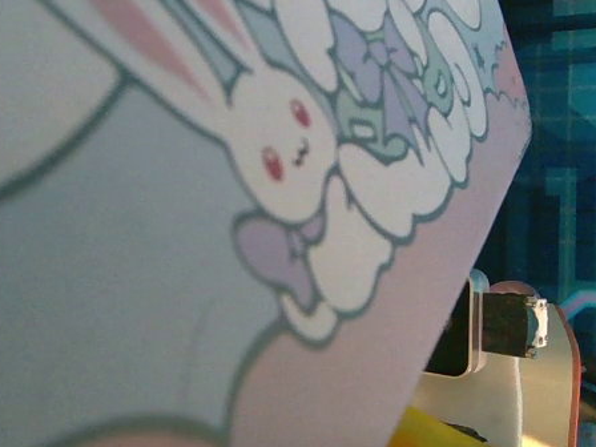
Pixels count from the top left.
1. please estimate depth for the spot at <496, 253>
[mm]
673 mm
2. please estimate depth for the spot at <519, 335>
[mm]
196 mm
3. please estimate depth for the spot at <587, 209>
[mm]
648 mm
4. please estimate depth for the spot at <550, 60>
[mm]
674 mm
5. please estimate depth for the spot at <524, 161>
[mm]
674 mm
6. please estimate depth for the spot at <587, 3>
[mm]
665 mm
